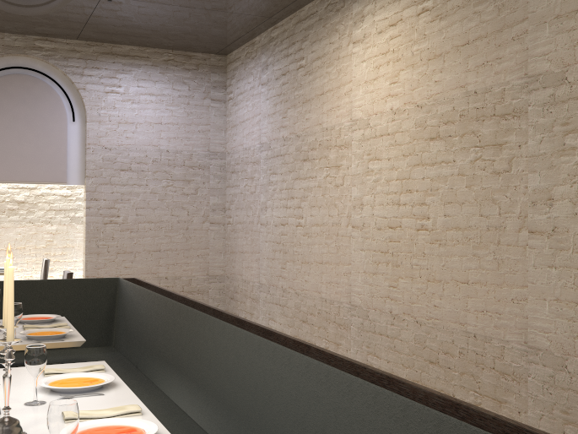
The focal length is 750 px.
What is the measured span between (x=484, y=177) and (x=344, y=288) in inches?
95.7

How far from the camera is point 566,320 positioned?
4.53 meters

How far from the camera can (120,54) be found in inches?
407

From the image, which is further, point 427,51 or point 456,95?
point 427,51

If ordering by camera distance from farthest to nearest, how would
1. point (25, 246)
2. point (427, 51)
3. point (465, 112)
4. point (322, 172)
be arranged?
point (25, 246)
point (322, 172)
point (427, 51)
point (465, 112)

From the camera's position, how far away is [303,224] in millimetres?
8295

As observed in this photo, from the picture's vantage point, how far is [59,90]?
400 inches

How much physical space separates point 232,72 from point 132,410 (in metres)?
8.30

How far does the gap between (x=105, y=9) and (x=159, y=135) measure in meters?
2.32

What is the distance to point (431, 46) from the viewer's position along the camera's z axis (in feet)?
19.5

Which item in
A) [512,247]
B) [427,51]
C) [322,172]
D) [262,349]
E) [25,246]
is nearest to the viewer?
[262,349]

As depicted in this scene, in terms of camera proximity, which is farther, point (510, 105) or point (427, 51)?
point (427, 51)

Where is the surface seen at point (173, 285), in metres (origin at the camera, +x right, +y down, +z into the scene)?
(-1.62, 0.96, 10.61)

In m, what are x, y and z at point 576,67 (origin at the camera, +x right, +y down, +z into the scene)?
(1.75, -0.91, 4.46)

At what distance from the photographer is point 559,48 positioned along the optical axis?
459 centimetres

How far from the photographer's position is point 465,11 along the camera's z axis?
551cm

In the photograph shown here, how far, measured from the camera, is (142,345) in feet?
17.2

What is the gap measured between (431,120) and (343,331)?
2463mm

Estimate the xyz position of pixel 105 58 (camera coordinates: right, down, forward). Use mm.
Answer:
(-2491, -2149, 10251)

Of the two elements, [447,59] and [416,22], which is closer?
[447,59]

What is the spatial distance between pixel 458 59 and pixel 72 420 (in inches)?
171

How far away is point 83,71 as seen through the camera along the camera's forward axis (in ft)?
33.3

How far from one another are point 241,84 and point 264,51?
93cm
